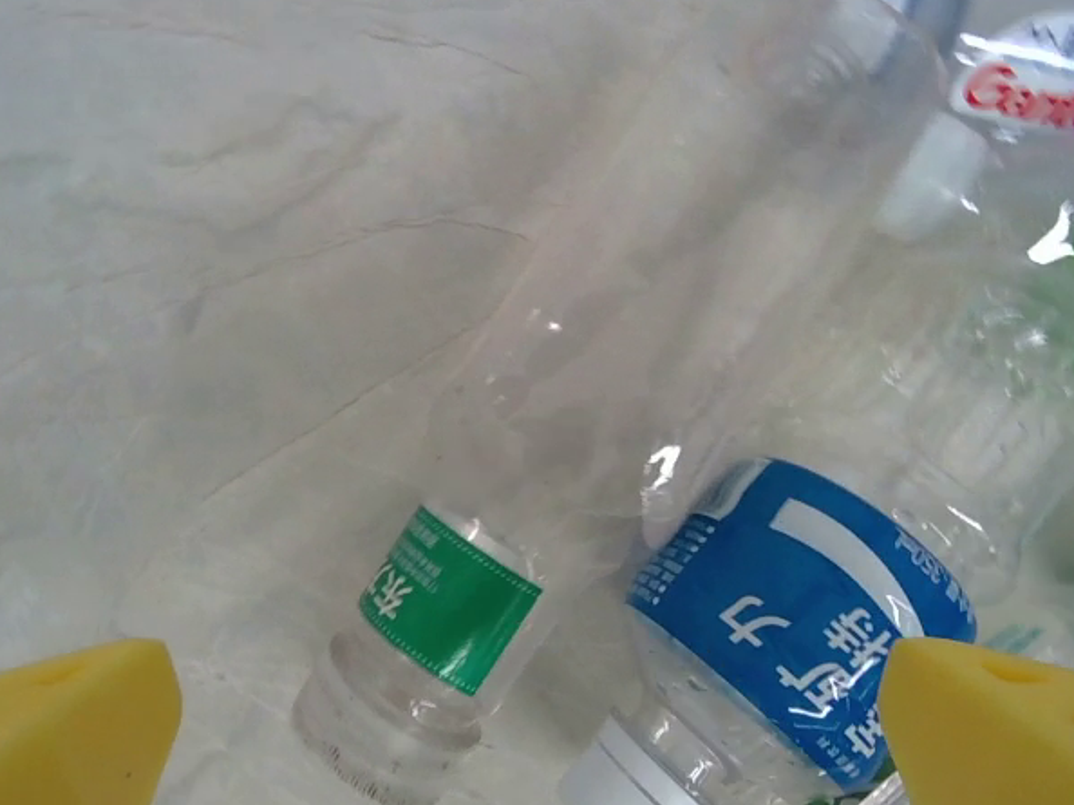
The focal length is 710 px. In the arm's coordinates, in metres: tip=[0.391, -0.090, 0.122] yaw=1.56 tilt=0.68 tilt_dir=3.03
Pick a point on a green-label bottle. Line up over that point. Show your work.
Green-label bottle: at (447, 597)
Spot straight below the gripper: (505, 639)
Offset right in the picture ≈ -0.012 m
Offset up in the picture ≈ 0.009 m
Picture right, in the arm's axes = (cos(yaw), sin(yaw)) = (cos(1.56), sin(1.56)) = (0.011, 1.000)
Picture up, in the arm's axes = (-sin(yaw), cos(yaw)) = (-1.000, 0.011)
Move = offset right * picture right + offset up * picture up = -0.012 * (0.011, 1.000) + 0.009 * (-1.000, 0.011) = (-0.009, -0.012) m
Target = tip + move = (0.391, -0.090) + (-0.009, -0.012) = (0.382, -0.102) m
Distance to move = sqrt((-0.009)^2 + (-0.012)^2) = 0.015 m
Lined up before moving (within 0.02 m)? 0.015 < 0.02, so yes
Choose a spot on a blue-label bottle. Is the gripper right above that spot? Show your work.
Blue-label bottle: at (805, 634)
Spot straight below the gripper: (505, 639)
Offset right in the picture ≈ 0.057 m
Offset up in the picture ≈ 0.002 m
Picture right, in the arm's axes = (cos(yaw), sin(yaw)) = (cos(1.56), sin(1.56)) = (0.011, 1.000)
Picture up, in the arm's axes = (-sin(yaw), cos(yaw)) = (-1.000, 0.011)
Move = offset right * picture right + offset up * picture up = 0.057 * (0.011, 1.000) + 0.002 * (-1.000, 0.011) = (-0.001, 0.057) m
Target = tip + move = (0.391, -0.090) + (-0.001, 0.057) = (0.390, -0.033) m
Distance to move = sqrt((-0.001)^2 + 0.057^2) = 0.057 m
Lined up (within 0.02 m)? 0.057 >= 0.02, so no
